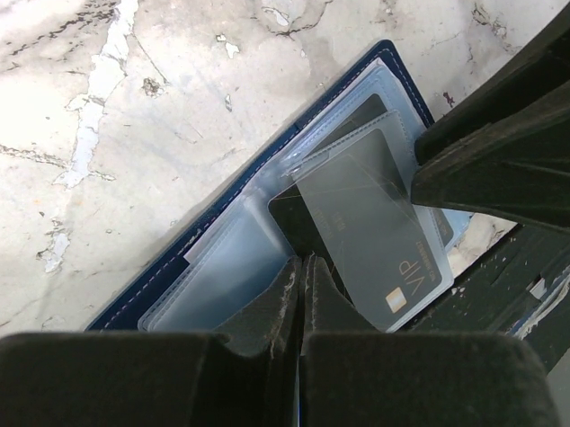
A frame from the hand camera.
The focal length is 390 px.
State whether the grey VIP card located at x=373, y=229 appears to the right or left of the fingertips in the image.
Right
Express, in the camera's frame, the shift needed to bring the black credit card located at x=296, y=221 to the location of the grey VIP card located at x=373, y=229: left/right, up/down, forward/back. (Unit: meters)
Right 0.031 m / down 0.004 m / forward 0.019 m
